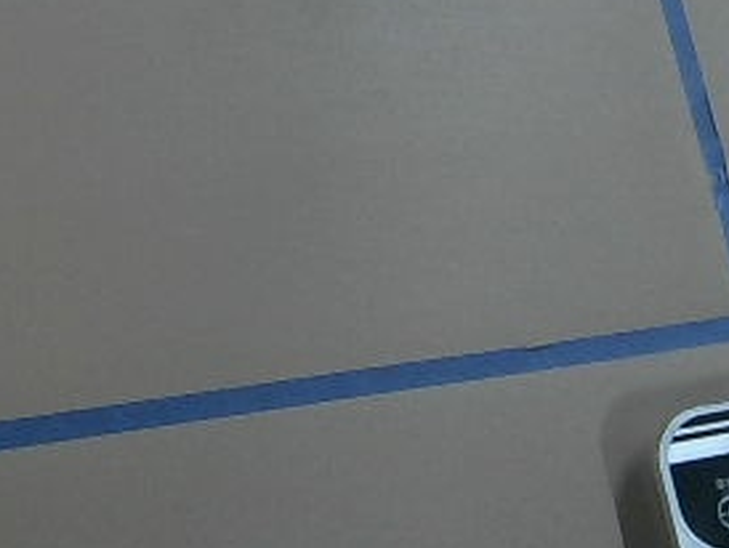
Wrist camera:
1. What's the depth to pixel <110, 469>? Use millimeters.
Around 423 millimeters
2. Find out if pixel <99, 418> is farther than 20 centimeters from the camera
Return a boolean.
True
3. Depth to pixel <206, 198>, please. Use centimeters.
Around 45.4 centimeters
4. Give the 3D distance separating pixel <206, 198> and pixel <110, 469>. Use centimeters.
Around 10.5 centimeters
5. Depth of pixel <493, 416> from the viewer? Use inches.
Around 18.6 inches
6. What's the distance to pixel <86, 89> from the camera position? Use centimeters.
Around 44.8 centimeters
